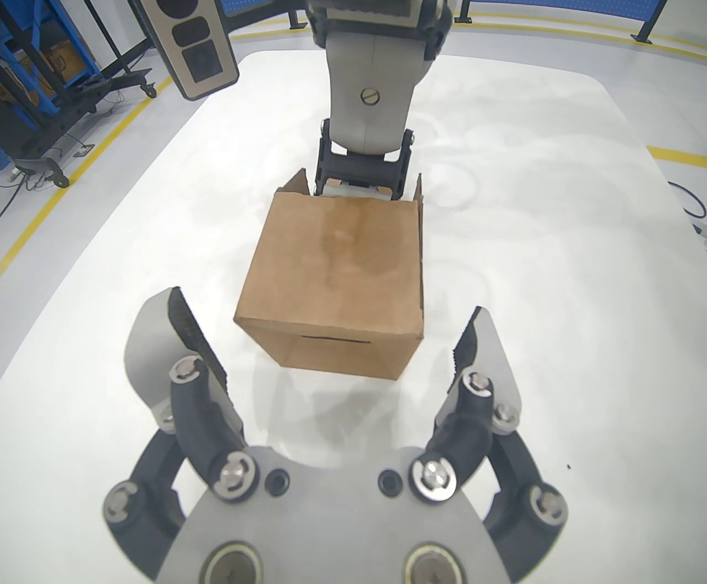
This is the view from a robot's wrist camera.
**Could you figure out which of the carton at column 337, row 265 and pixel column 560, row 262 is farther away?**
pixel column 560, row 262

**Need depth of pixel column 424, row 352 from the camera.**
0.182 m

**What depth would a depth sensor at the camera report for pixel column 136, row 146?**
1.504 m

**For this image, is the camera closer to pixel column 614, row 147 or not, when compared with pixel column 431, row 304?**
nope

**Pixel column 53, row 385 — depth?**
0.183 m

